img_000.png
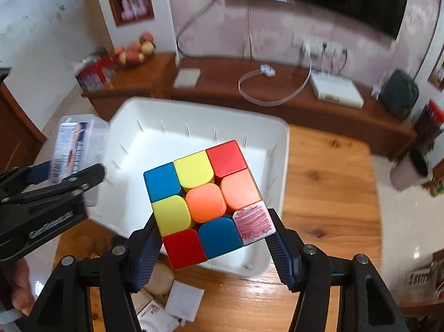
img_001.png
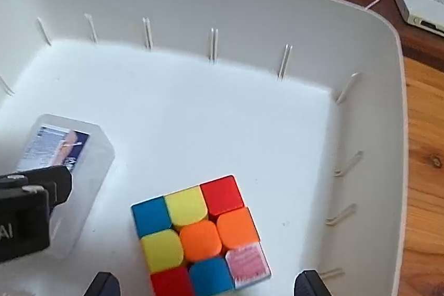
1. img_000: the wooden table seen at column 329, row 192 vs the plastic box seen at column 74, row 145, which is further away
wooden table
